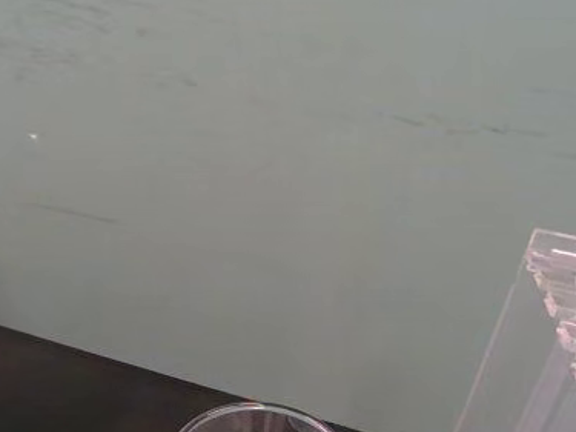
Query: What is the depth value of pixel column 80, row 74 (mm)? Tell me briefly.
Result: From where the picture was taken, pixel column 80, row 74 is about 657 millimeters away.
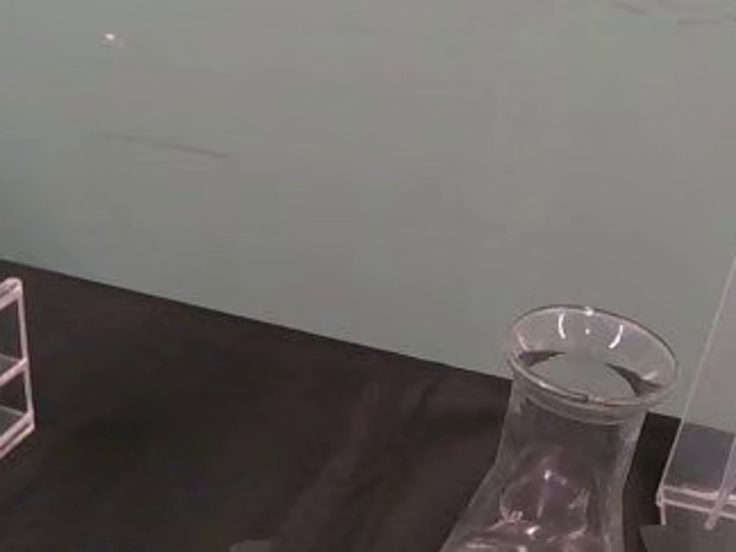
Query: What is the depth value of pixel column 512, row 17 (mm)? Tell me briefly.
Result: From where the picture was taken, pixel column 512, row 17 is about 662 millimeters away.
